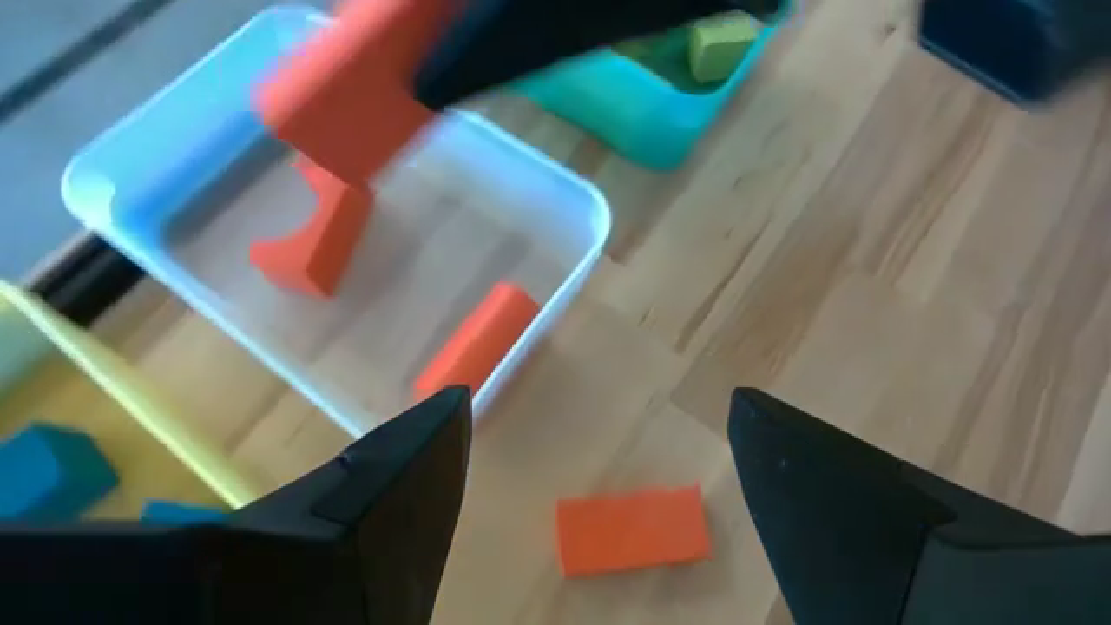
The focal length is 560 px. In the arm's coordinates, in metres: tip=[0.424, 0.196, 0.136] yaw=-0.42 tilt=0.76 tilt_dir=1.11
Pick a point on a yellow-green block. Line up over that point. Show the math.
Yellow-green block: at (721, 44)
Spot straight below the gripper: (574, 495)
Error right in the picture ~ 0.079 m
Error up in the picture ~ 0.227 m
Picture right, in the arm's axes = (cos(yaw), sin(yaw)) = (cos(-0.42), sin(-0.42)) = (0.913, -0.408)
Picture up, in the arm's axes = (-sin(yaw), cos(yaw)) = (0.408, 0.913)
Move = error right * picture right + error up * picture up = 0.079 * (0.913, -0.408) + 0.227 * (0.408, 0.913) = (0.165, 0.175) m
Target = tip + move = (0.424, 0.196) + (0.165, 0.175) = (0.589, 0.371) m
Distance to move = sqrt(0.165**2 + 0.175**2) = 0.241 m
Lined up before moving (within 0.02 m)? 0.241 >= 0.02, so no
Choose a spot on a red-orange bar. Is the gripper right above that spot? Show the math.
Red-orange bar: at (473, 344)
Spot straight below the gripper: (574, 495)
Error right in the picture ~ -0.043 m
Error up in the picture ~ 0.057 m
Picture right, in the arm's axes = (cos(yaw), sin(yaw)) = (cos(-0.42), sin(-0.42)) = (0.913, -0.408)
Picture up, in the arm's axes = (-sin(yaw), cos(yaw)) = (0.408, 0.913)
Move = error right * picture right + error up * picture up = -0.043 * (0.913, -0.408) + 0.057 * (0.408, 0.913) = (-0.016, 0.070) m
Target = tip + move = (0.424, 0.196) + (-0.016, 0.070) = (0.408, 0.266) m
Distance to move = sqrt((-0.016)**2 + 0.070**2) = 0.072 m
Lined up (within 0.02 m)? 0.072 >= 0.02, so no
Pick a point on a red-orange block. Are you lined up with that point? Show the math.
Red-orange block: at (634, 528)
Spot straight below the gripper: (574, 495)
Error right in the picture ~ 0.024 m
Error up in the picture ~ -0.014 m
Picture right, in the arm's axes = (cos(yaw), sin(yaw)) = (cos(-0.42), sin(-0.42)) = (0.913, -0.408)
Picture up, in the arm's axes = (-sin(yaw), cos(yaw)) = (0.408, 0.913)
Move = error right * picture right + error up * picture up = 0.024 * (0.913, -0.408) + (-0.014) * (0.408, 0.913) = (0.016, -0.023) m
Target = tip + move = (0.424, 0.196) + (0.016, -0.023) = (0.440, 0.173) m
Distance to move = sqrt(0.016**2 + (-0.023)**2) = 0.028 m
Lined up (within 0.02 m)? 0.028 >= 0.02, so no
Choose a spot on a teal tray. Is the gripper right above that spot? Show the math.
Teal tray: at (634, 111)
Spot straight below the gripper: (574, 495)
Error right in the picture ~ 0.029 m
Error up in the picture ~ 0.172 m
Picture right, in the arm's axes = (cos(yaw), sin(yaw)) = (cos(-0.42), sin(-0.42)) = (0.913, -0.408)
Picture up, in the arm's axes = (-sin(yaw), cos(yaw)) = (0.408, 0.913)
Move = error right * picture right + error up * picture up = 0.029 * (0.913, -0.408) + 0.172 * (0.408, 0.913) = (0.097, 0.145) m
Target = tip + move = (0.424, 0.196) + (0.097, 0.145) = (0.521, 0.341) m
Distance to move = sqrt(0.097**2 + 0.145**2) = 0.174 m
Lined up (within 0.02 m)? 0.174 >= 0.02, so no
